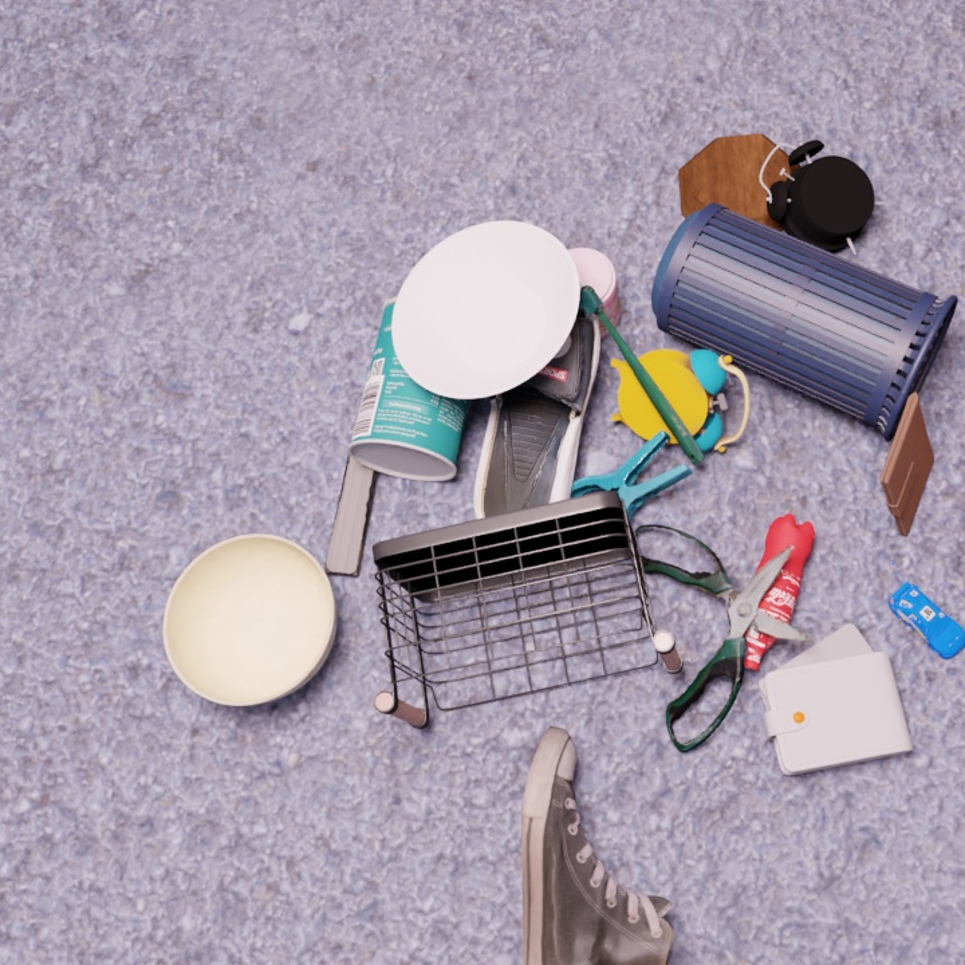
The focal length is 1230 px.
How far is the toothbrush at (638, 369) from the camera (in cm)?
109.8
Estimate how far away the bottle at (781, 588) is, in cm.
108.4
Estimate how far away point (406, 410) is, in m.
1.089
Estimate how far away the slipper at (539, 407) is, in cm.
110.6
